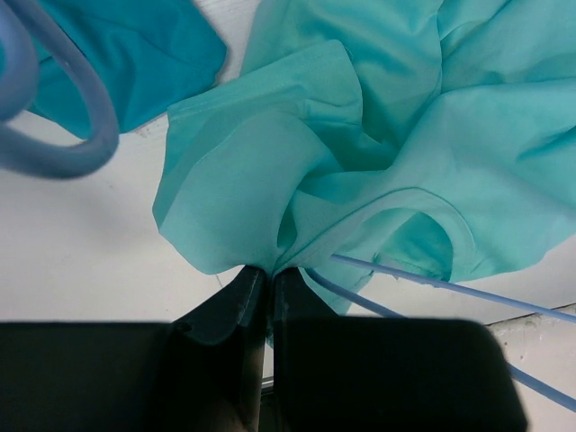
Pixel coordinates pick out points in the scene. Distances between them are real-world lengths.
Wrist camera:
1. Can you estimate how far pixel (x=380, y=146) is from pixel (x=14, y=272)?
The actual distance between pixel (x=14, y=272) and pixel (x=380, y=146) is close to 37.7 centimeters.
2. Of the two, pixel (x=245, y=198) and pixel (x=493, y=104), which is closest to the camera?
Measured from the camera, the closer of pixel (x=245, y=198) and pixel (x=493, y=104) is pixel (x=245, y=198).
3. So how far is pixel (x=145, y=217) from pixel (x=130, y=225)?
The actual distance between pixel (x=145, y=217) and pixel (x=130, y=225) is close to 1.8 centimeters.
